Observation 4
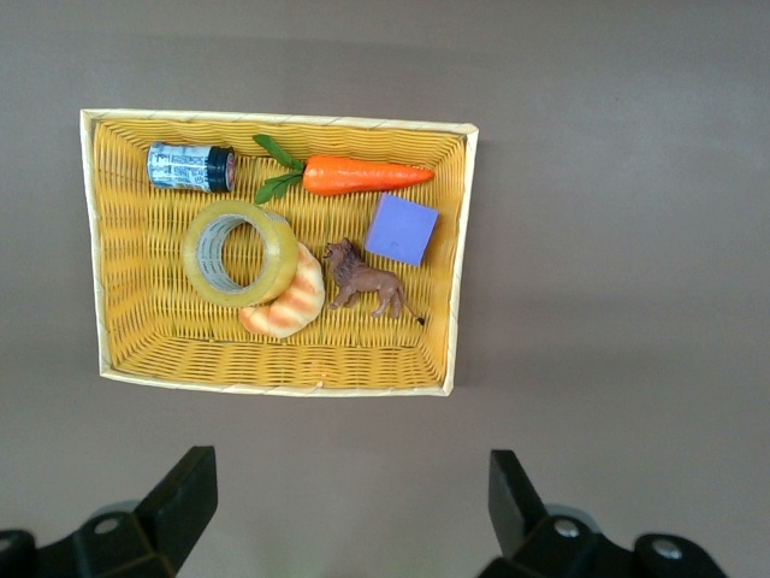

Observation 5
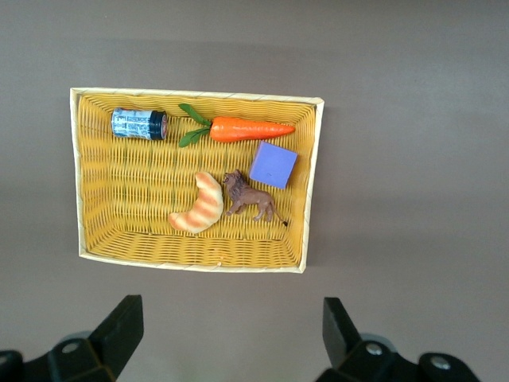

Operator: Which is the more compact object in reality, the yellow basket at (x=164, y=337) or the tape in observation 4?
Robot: tape
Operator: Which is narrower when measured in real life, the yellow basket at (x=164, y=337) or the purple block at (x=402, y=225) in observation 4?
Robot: purple block
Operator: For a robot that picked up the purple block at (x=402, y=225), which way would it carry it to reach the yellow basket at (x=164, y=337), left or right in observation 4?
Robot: left
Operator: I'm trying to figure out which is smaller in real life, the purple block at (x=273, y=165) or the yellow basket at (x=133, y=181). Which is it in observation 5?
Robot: purple block
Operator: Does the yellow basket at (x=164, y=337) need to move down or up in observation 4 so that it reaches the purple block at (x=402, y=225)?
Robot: up
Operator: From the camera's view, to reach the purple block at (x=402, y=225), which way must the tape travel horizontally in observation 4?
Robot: right
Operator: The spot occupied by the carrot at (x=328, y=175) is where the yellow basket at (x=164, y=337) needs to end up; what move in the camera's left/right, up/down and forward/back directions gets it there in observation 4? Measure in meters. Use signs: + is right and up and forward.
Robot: (+0.205, +0.179, -0.060)
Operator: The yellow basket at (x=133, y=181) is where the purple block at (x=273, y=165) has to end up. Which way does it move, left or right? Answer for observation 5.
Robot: left
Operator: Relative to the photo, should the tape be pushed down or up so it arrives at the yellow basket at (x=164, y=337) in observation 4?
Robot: down
